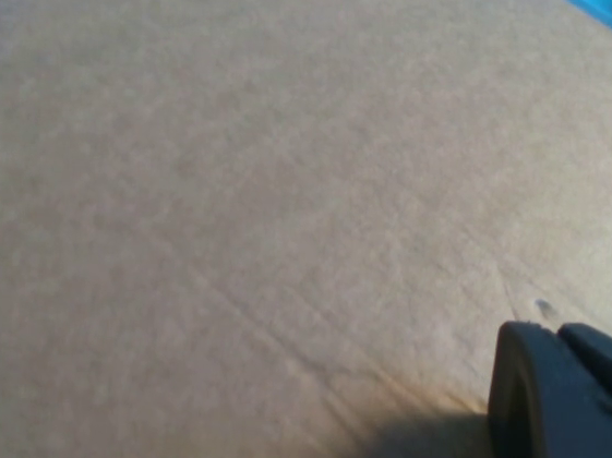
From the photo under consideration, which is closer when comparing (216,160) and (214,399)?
(214,399)

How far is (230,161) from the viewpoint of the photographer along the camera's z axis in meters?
0.157

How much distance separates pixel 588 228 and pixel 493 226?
0.031 m

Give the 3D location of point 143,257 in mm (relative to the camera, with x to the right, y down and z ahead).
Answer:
(-33, 6, 132)

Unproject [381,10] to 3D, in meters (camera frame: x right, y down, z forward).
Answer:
(0.026, -0.075, 0.228)

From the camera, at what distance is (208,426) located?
0.113m

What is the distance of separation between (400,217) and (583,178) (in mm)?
69

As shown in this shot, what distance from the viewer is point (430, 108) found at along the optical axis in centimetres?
19.8

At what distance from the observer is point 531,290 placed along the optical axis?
160mm

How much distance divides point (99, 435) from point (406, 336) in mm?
65

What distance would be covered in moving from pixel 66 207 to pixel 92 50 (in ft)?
0.176

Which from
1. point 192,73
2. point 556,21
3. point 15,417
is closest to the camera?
point 15,417

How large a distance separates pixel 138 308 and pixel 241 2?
0.117 metres

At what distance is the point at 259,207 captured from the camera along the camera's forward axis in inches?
5.92

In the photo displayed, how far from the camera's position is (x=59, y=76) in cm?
15.8

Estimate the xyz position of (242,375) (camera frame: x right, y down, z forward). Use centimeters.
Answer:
(-1.2, 2.7, 12.1)

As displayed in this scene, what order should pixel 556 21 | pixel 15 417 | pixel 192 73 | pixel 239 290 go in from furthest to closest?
pixel 556 21
pixel 192 73
pixel 239 290
pixel 15 417

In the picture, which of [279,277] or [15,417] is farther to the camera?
[279,277]

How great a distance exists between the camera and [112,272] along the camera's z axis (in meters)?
0.127

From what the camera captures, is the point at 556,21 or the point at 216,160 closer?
the point at 216,160

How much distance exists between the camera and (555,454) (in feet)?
0.246

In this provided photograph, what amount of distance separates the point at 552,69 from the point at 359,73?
0.081 meters

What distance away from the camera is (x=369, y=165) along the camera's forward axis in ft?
0.564
